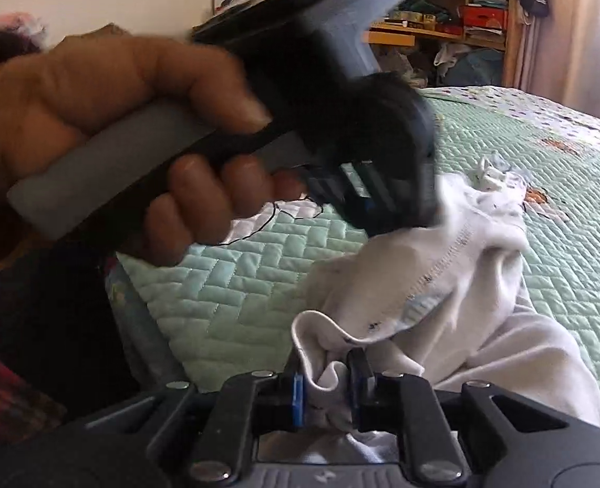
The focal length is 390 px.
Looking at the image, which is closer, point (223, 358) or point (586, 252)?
point (223, 358)

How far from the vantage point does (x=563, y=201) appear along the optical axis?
0.424 m

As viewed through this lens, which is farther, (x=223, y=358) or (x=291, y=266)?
(x=291, y=266)

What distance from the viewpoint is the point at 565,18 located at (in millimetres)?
1631

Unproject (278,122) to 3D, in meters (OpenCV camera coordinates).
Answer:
(-0.009, -0.049, 0.154)

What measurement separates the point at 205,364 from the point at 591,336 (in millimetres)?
259

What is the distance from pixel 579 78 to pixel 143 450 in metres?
2.517

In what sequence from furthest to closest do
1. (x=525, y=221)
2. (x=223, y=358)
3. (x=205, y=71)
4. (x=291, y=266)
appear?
(x=525, y=221)
(x=291, y=266)
(x=223, y=358)
(x=205, y=71)

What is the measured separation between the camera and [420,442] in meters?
0.061

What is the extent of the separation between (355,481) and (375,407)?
38 mm

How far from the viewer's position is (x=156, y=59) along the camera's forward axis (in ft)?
0.401

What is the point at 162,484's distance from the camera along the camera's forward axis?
0.050 m

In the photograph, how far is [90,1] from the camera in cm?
128.9

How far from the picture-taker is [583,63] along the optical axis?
1.652m

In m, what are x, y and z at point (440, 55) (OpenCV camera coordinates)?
(0.839, -1.169, 2.103)

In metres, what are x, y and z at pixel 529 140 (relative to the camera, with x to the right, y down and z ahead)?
(0.468, -0.220, 0.692)

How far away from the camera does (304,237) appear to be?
327 millimetres

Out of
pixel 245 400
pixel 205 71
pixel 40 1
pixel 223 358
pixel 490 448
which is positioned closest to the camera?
pixel 490 448

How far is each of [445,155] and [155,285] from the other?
457 millimetres

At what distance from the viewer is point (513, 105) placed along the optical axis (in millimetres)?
1111

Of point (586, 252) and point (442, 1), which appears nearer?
point (586, 252)

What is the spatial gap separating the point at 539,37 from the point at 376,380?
8.413ft

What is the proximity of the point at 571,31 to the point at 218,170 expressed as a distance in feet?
8.198
